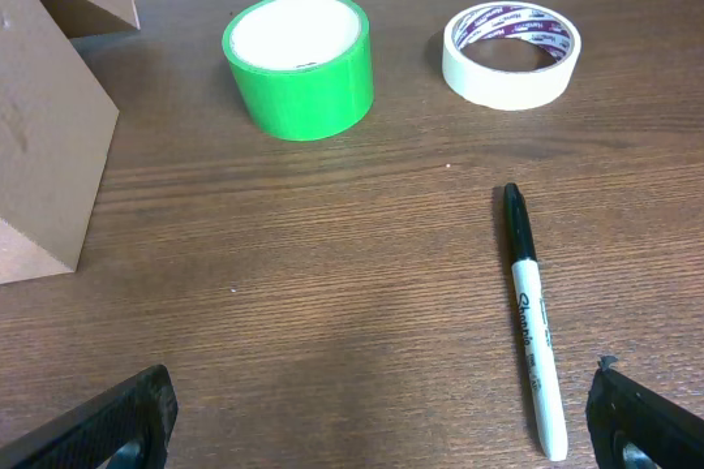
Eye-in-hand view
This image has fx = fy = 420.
<question>the 3d offset from hand to the green roll at (297, 47) in hand frame
I need it in millimeters.</question>
<answer>61 to the left; 67 up; 249 forward</answer>
<question>How far to the left or right of where the gripper is pointing is the pen at (526, 271), in millimeters?</question>
<answer>69 to the right</answer>
<question>how far do the fingers have to go forward to get to the pen at (526, 271)
I need it in millimeters.</question>
<answer>107</answer>
